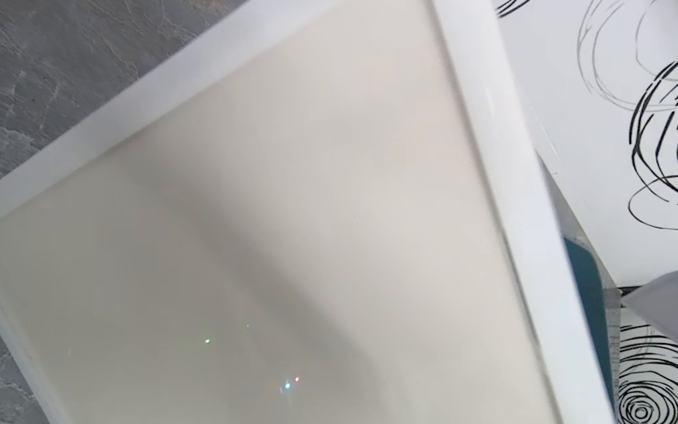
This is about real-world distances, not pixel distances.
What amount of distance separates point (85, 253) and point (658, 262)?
0.96m

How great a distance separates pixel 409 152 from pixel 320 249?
3.4 cm

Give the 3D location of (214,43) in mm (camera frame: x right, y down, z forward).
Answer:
(-32, -40, 118)

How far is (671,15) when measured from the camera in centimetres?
55.5

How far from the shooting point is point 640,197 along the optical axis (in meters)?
0.75

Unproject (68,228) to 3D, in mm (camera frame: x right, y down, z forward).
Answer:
(-95, 6, 156)

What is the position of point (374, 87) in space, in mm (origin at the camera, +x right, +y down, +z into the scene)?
(8, -26, 104)

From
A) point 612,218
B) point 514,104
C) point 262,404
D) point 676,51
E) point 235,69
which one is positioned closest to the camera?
point 514,104

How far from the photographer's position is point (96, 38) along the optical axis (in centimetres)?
24.8

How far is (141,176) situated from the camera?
13.7cm

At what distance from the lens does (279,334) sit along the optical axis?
5.28 inches

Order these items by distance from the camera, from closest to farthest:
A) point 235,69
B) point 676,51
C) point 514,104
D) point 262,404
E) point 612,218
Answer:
point 514,104 < point 235,69 < point 262,404 < point 676,51 < point 612,218

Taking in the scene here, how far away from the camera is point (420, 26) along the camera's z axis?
0.320 feet

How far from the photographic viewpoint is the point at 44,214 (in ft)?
0.52

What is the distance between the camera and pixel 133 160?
0.14 meters

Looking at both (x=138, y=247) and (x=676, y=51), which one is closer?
(x=138, y=247)

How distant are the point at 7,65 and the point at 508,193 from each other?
23.5cm

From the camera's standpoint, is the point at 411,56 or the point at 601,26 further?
the point at 601,26

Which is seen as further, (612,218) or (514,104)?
(612,218)

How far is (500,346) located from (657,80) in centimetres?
65.4

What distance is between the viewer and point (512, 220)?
0.10m

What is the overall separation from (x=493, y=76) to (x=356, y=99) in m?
0.03

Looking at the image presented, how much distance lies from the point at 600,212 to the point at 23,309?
84.4cm
